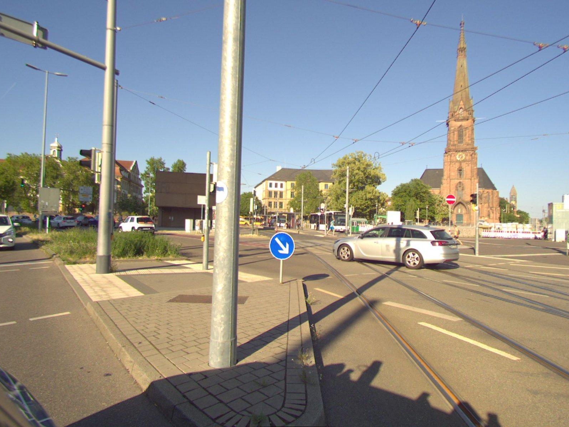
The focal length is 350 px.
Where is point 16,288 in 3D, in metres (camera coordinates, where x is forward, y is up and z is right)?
(7.62, -1.51, -5.58)

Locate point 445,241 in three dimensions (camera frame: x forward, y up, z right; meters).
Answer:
(11.13, -0.86, 5.14)

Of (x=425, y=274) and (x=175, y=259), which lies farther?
(x=175, y=259)

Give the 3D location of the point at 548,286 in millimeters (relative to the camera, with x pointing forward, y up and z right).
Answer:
(8922, -1821, 6816)

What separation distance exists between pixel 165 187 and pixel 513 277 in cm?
4529

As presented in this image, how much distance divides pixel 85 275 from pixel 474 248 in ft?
37.5

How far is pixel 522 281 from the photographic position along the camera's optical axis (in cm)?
976

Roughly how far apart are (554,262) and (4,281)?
812 inches

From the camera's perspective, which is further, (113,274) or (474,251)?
(474,251)

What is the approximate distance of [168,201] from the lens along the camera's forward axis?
49.1 m

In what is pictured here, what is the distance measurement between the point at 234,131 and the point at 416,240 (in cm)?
988

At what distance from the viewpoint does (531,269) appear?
41.3 ft

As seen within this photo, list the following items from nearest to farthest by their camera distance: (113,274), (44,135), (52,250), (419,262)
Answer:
(113,274) < (419,262) < (52,250) < (44,135)

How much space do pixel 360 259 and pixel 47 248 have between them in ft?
42.2

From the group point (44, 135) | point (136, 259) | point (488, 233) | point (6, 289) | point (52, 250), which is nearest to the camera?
point (6, 289)

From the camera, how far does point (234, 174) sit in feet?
10.8

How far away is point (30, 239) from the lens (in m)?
21.0

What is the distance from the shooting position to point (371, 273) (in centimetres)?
1085

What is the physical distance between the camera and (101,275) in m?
9.14

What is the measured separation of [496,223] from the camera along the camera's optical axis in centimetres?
6747

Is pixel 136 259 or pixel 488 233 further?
pixel 488 233

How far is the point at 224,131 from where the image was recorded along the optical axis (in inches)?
130

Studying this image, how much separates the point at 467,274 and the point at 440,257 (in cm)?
95
